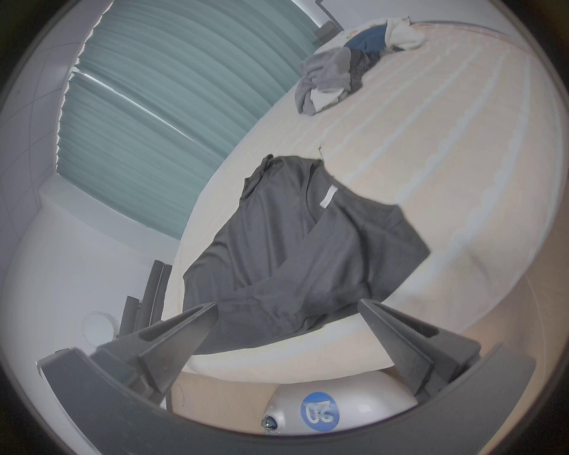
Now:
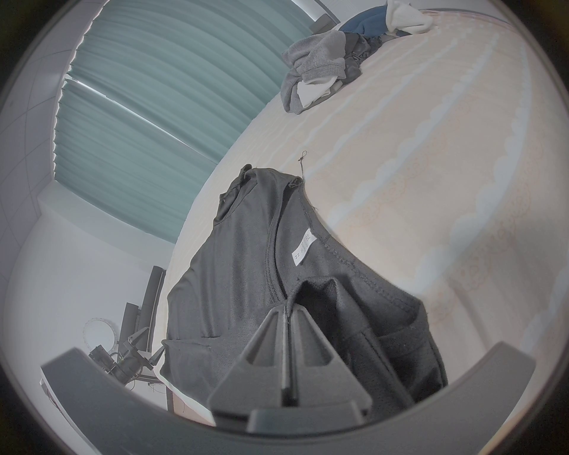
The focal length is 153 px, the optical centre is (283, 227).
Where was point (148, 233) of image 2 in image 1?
[150, 227]
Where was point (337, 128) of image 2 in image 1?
[345, 127]
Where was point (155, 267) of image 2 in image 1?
[156, 262]
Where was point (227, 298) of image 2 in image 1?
[264, 248]
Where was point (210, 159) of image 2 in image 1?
[215, 156]
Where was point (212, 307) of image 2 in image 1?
[246, 261]
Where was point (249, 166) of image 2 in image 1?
[271, 156]
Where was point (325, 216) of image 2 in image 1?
[341, 180]
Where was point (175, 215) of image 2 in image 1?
[178, 209]
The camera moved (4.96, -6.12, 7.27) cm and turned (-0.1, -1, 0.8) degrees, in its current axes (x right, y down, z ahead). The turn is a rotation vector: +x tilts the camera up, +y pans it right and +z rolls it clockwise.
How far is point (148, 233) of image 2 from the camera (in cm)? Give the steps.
In image 1: (150, 227)
Lens distortion: too large to triangulate
Depth by eye ≈ 197.5 cm
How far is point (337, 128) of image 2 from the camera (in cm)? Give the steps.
In image 1: (345, 127)
Lens distortion: too large to triangulate
Depth by eye ≈ 18.2 cm
